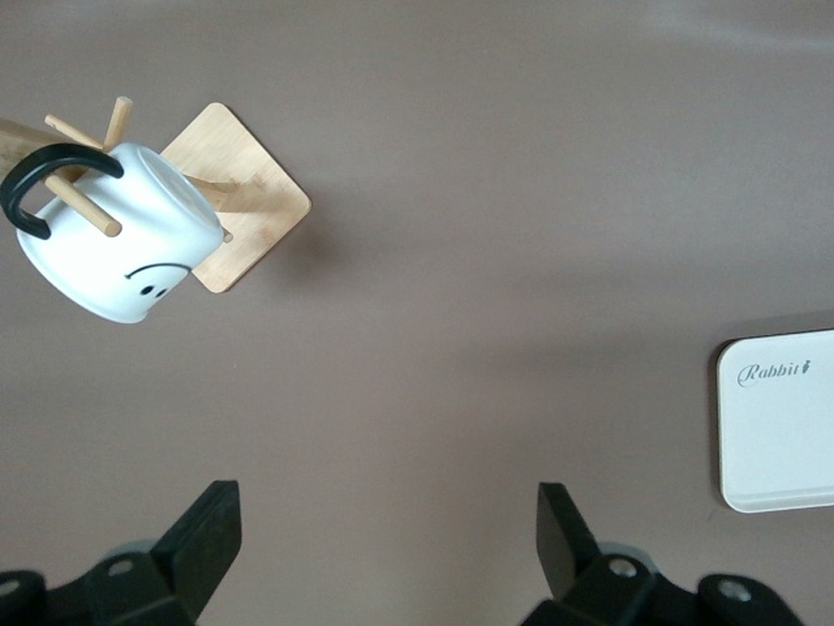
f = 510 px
Q1. Robot: what's my move to the black handle located at x=59, y=155 in my own frame, on all axes?
[1] right: 0.186m, up: 0.140m and forward: 0.119m
[2] right: 0.186m, down: 0.140m and forward: 0.119m
[3] left: 0.186m, up: 0.140m and forward: 0.119m
[4] left: 0.186m, down: 0.140m and forward: 0.119m
A1. [3]

